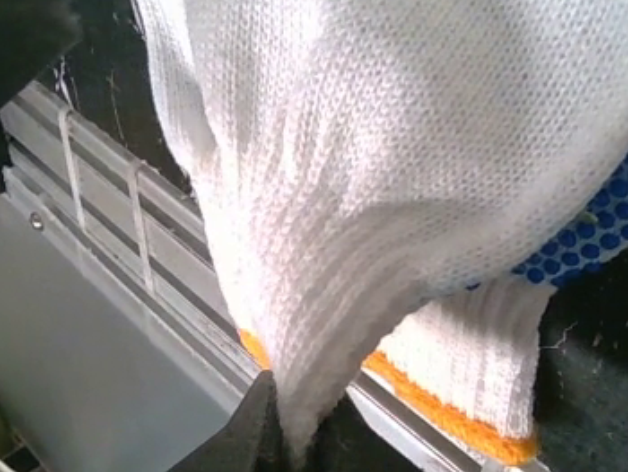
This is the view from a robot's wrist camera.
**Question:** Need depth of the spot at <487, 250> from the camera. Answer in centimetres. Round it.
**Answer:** approximately 11 centimetres

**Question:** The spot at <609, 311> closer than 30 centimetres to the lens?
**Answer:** yes

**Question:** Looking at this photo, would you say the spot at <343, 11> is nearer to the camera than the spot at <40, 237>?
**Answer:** yes

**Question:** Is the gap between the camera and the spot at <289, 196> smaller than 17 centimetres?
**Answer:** yes

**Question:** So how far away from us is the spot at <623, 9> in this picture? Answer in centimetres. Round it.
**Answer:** approximately 10 centimetres

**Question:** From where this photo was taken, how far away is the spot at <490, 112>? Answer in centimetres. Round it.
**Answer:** approximately 11 centimetres

